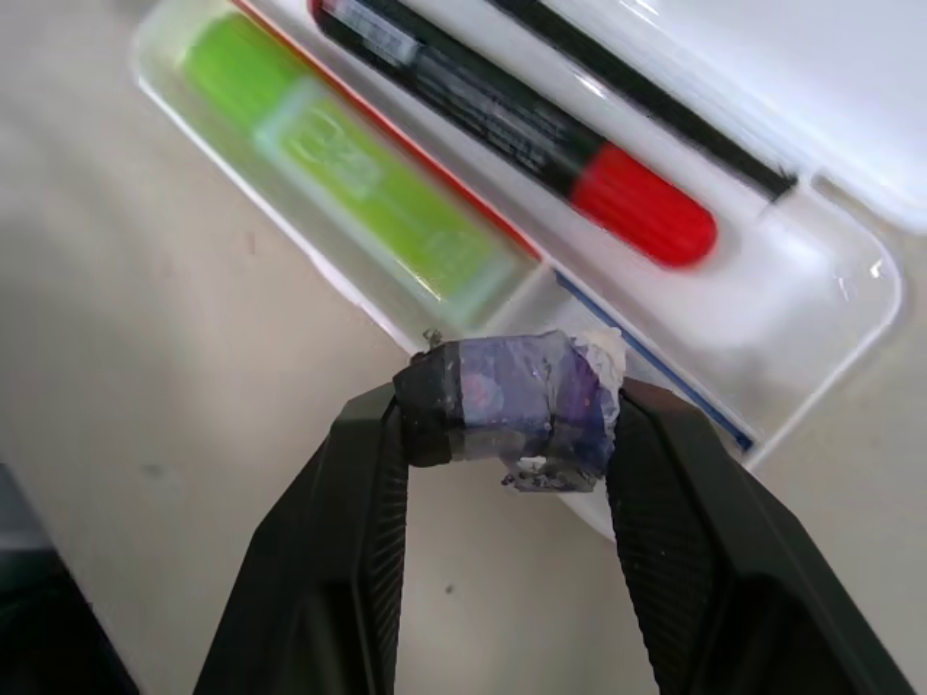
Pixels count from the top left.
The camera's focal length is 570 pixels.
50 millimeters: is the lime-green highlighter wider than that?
No
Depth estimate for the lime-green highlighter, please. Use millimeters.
135 millimeters
